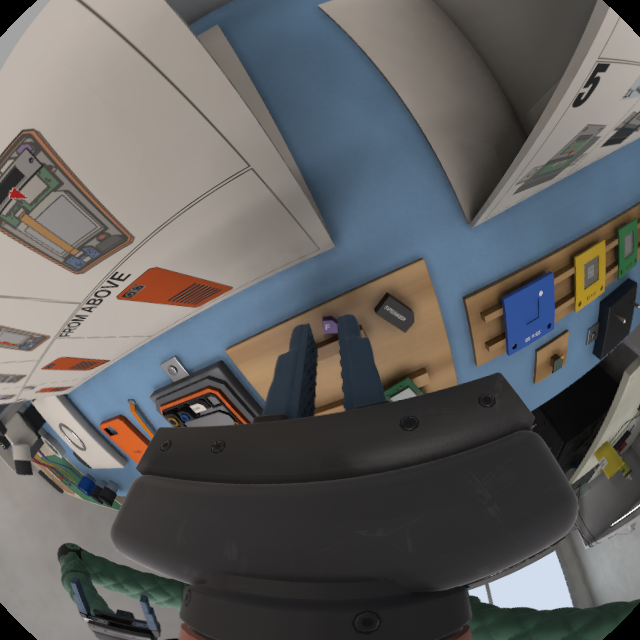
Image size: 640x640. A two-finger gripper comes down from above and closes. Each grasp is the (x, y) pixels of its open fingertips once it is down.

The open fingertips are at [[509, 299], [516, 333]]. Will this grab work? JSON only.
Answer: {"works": false, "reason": "too_narrow"}

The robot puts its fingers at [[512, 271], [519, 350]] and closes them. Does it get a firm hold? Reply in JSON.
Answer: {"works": true}

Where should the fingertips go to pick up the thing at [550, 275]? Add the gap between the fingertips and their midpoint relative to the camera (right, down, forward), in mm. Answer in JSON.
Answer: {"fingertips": [[523, 265], [527, 347]], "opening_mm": 81, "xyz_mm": [171, -8, 165]}

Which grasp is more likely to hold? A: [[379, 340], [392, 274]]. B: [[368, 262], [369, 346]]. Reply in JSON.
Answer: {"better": "A", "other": "slips"}

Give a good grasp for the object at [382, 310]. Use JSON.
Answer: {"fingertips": [[378, 331], [412, 289]]}

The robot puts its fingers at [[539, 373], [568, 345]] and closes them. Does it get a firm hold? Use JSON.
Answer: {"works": true}

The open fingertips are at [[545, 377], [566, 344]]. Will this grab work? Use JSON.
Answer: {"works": true}

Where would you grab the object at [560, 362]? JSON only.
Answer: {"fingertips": [[542, 371], [565, 349]]}

